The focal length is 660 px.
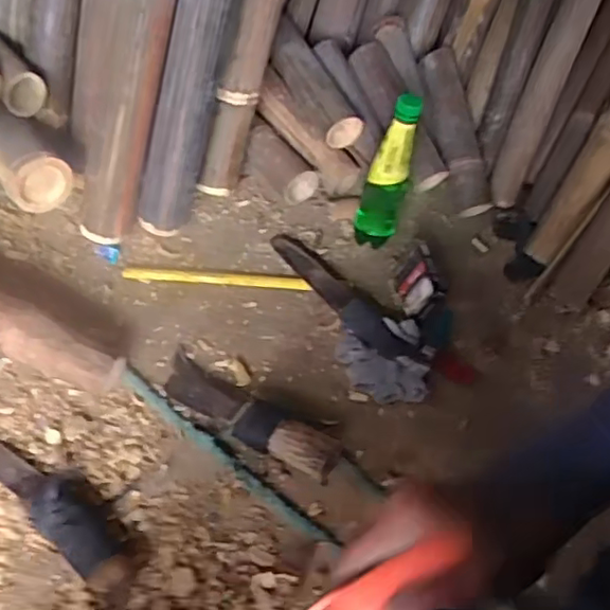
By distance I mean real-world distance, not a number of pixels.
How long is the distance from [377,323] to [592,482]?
417mm

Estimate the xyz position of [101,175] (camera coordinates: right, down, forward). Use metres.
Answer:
(-0.242, -0.154, 0.779)

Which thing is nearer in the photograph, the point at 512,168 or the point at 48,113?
the point at 48,113

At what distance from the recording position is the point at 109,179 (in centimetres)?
78.2

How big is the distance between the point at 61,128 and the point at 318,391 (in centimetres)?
49.8

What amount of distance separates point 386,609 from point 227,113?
681mm

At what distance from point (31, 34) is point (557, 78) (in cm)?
72.0

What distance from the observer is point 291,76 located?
0.96 m

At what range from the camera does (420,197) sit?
0.97 meters

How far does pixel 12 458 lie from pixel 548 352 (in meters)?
0.64

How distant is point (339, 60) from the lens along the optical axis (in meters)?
0.99

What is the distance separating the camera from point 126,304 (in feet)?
2.68

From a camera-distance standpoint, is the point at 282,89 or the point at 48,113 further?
the point at 282,89

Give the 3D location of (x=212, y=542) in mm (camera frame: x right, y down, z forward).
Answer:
(-91, 233, 638)

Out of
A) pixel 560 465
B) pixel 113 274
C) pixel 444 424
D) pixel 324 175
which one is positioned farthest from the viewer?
pixel 324 175

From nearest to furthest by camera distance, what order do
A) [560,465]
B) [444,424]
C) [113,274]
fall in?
1. [560,465]
2. [444,424]
3. [113,274]

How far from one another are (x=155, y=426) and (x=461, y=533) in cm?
42.8

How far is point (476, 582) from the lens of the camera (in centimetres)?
35.7

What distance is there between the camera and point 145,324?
2.633 ft

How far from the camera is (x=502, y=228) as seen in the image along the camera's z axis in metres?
0.97

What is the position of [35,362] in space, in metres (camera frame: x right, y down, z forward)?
(-0.291, 0.062, 0.705)

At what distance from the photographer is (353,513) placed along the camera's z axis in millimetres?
678

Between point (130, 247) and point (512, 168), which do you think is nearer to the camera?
point (130, 247)
